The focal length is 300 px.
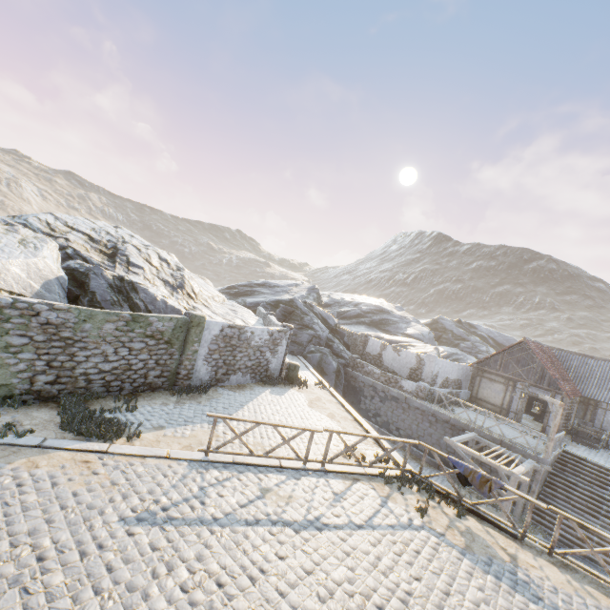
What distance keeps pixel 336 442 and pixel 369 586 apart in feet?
18.5

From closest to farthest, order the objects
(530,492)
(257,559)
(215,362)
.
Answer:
1. (257,559)
2. (215,362)
3. (530,492)

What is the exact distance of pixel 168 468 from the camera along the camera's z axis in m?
7.63

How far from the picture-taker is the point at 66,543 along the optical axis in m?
5.12

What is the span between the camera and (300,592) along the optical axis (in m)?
5.31

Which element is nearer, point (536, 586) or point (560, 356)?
point (536, 586)

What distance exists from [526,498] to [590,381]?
2132 centimetres

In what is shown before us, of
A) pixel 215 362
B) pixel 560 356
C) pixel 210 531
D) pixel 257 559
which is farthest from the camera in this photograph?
pixel 560 356

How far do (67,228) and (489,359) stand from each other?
2950 centimetres

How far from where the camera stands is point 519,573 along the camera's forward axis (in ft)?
23.3

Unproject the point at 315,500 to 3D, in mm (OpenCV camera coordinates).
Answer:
(281, 5025, 7824)

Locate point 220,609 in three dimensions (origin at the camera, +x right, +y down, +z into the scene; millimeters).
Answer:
(-1303, 4704, 4711)

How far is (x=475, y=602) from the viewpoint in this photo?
5.99 meters

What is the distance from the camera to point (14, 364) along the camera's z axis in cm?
854

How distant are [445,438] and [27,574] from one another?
641 inches

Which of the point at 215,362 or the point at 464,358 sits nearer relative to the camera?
the point at 215,362

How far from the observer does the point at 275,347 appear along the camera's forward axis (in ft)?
54.4

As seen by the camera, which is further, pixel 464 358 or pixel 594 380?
pixel 464 358

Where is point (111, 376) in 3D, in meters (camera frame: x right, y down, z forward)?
(-6.69, 2.45, 10.52)

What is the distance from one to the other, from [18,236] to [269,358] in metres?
11.5

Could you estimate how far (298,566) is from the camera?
580 centimetres

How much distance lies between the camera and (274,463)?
8.91 m

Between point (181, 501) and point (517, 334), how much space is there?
9147 centimetres
